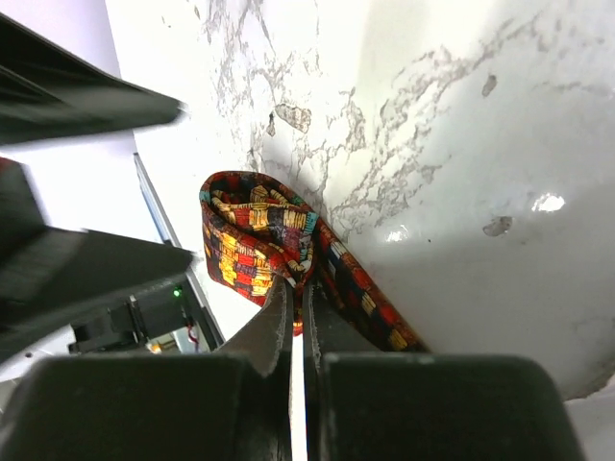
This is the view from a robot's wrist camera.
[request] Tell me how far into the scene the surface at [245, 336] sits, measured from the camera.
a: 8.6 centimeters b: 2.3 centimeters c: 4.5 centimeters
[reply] a: 8.6 centimeters
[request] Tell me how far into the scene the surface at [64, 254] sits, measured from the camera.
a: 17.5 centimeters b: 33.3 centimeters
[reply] a: 17.5 centimeters
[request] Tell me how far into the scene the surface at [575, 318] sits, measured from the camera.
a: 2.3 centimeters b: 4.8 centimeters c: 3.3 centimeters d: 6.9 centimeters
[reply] d: 6.9 centimeters
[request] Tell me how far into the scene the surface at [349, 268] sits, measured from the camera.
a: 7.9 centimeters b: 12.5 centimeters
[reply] b: 12.5 centimeters
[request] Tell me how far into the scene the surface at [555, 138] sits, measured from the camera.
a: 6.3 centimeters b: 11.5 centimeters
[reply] a: 6.3 centimeters
